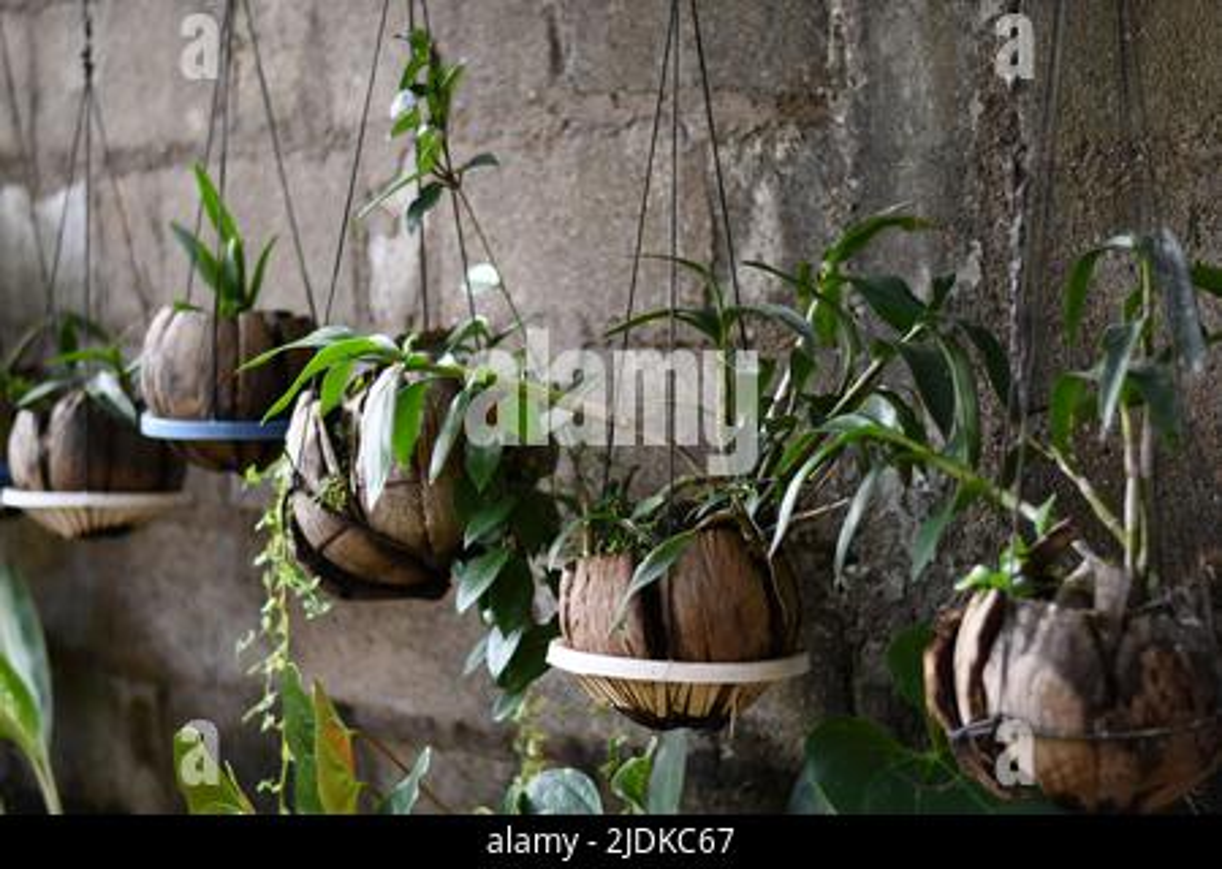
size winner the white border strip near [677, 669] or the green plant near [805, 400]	The green plant.
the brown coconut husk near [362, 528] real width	0.2 meters.
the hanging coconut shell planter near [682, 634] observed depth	2.0 meters.
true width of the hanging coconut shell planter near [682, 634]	0.2 meters.
